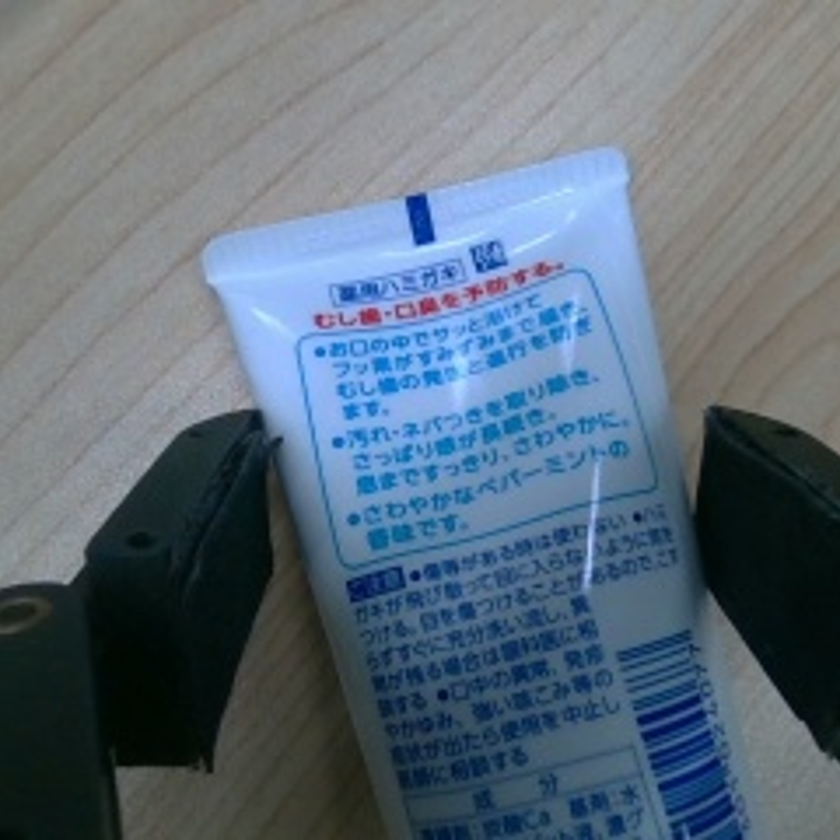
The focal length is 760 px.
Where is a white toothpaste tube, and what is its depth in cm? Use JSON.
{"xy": [442, 320], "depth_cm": 10.3}
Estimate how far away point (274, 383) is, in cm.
9.8
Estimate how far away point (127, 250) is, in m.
0.112
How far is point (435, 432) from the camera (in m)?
0.099
